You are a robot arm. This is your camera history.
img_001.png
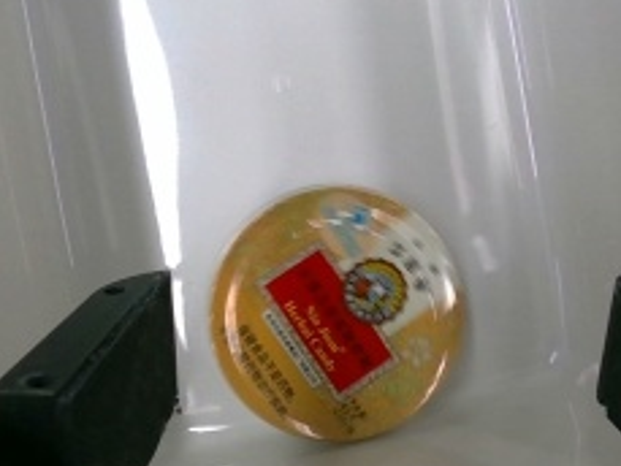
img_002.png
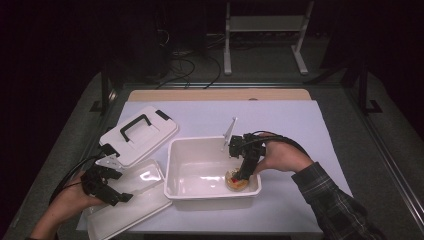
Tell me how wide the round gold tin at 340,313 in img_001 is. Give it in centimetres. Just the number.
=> 8.1
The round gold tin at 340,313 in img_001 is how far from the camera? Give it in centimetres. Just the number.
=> 19.1
